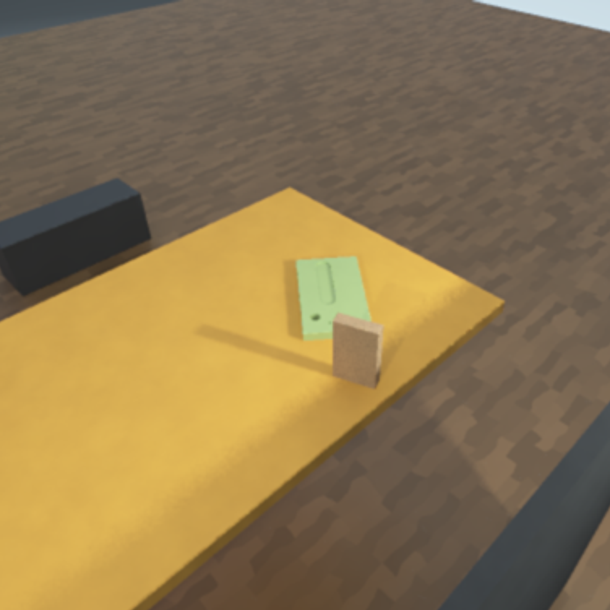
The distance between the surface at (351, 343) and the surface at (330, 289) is 9.0 inches.
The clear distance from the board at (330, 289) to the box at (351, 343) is 2.6 inches.
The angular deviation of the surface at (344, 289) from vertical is 89°.
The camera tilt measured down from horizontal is 40°.
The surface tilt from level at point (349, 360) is 90°.
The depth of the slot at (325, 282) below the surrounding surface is 0.2 inches.
